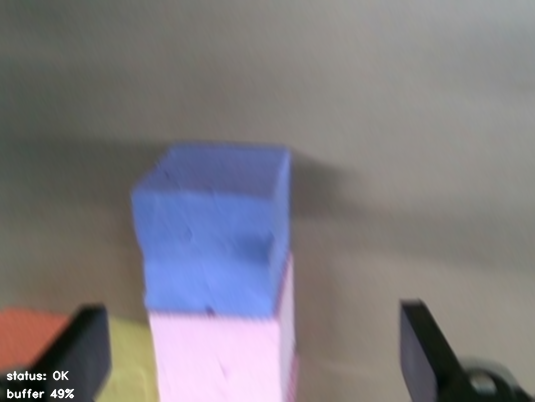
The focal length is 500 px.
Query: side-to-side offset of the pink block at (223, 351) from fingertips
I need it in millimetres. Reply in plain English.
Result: For the pink block at (223, 351): 18 millimetres to the left.
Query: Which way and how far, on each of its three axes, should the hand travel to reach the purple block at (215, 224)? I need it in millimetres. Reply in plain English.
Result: Head 19 millimetres to the left, 16 millimetres up and 44 millimetres forward.
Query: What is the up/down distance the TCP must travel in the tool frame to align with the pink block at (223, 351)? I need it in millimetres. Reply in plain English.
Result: It's 49 millimetres down.
